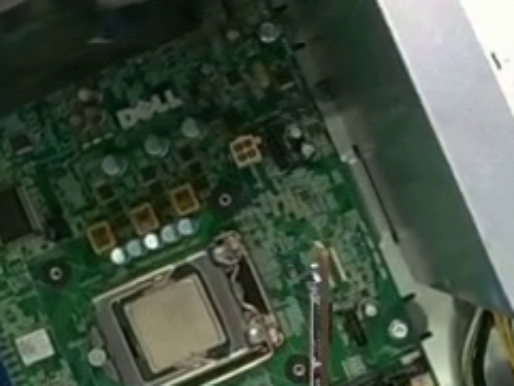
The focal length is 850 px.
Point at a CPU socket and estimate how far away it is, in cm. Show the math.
Position in the image: (190, 323)
Opposite edges: (107, 357), (263, 288)
Size in the image = sqrt((263 - 107)^2 + (357 - 288)^2) = 171 px
Physical size: about 6.8 cm
Distance from the camera = focal length * physical size / size in the image = 850 * 6.8 / 171 = 33.8 cm
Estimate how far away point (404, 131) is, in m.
0.244
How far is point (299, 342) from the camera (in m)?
0.342
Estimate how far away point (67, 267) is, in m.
0.343
